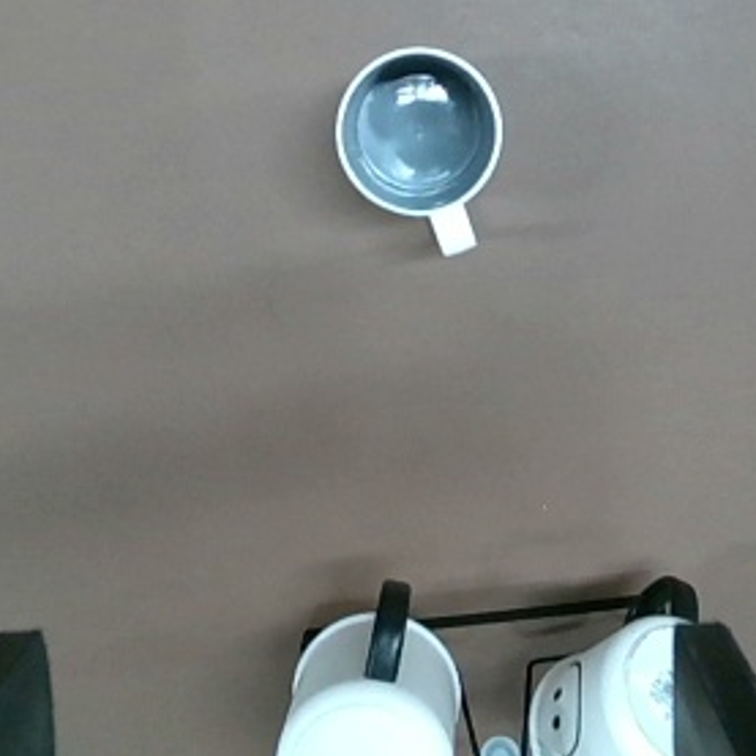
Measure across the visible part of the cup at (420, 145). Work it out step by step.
Real size ≈ 8.3 cm
Edges: (338, 123), (493, 166)
Size in the image = √((493 − 338)² + (166 − 123)²) = 161 px
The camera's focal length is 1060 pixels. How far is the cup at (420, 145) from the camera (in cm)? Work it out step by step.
Distance = focal length × real size / size in the image = 1060 × 8.3 / 161 = 54.6 cm
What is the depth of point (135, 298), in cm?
62.6
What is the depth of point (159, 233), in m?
0.621
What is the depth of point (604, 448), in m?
0.638
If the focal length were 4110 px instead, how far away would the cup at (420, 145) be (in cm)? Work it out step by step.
Distance = focal length × real size / size in the image = 4110 × 8.3 / 161 = 211.9 cm
